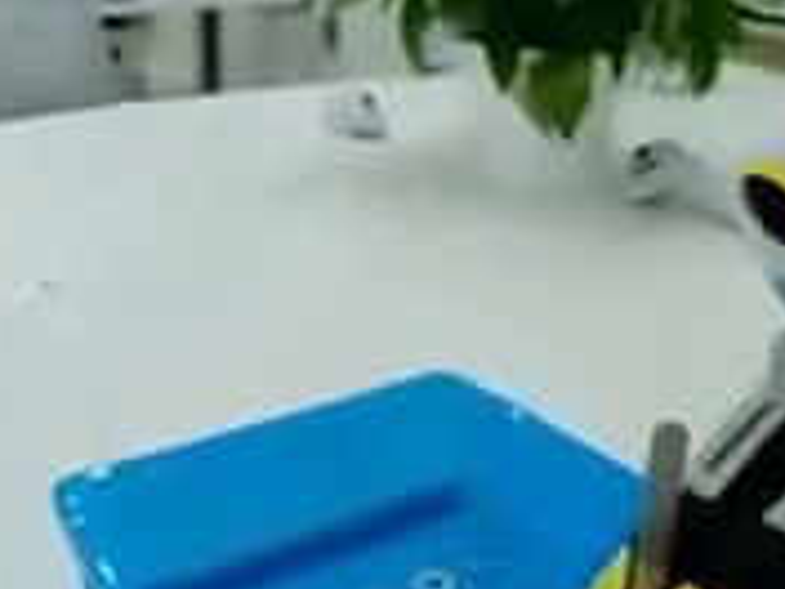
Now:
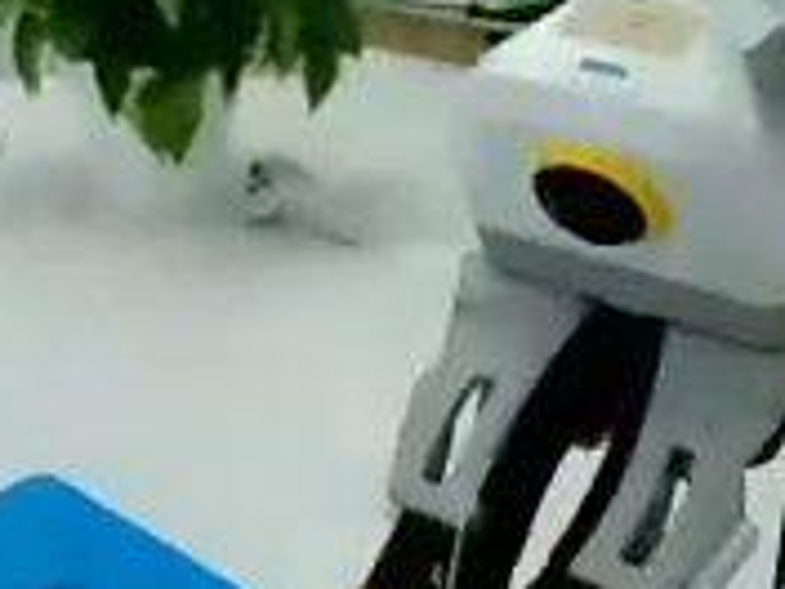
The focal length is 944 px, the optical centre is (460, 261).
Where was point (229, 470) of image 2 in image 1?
[617, 405]
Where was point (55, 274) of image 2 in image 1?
[443, 235]
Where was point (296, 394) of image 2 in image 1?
[683, 347]
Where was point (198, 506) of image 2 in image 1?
[586, 431]
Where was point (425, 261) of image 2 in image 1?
out of view
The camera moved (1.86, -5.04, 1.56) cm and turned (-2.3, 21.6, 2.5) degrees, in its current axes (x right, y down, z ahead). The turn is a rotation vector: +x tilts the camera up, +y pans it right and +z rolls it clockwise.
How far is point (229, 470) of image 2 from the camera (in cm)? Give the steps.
Same point in image 1: (617, 405)
Lens distortion: too large to triangulate
Depth by eye: about 45.6 cm
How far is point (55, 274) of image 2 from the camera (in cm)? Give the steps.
Same point in image 1: (443, 235)
Lens distortion: too large to triangulate
Depth by eye: about 64.1 cm
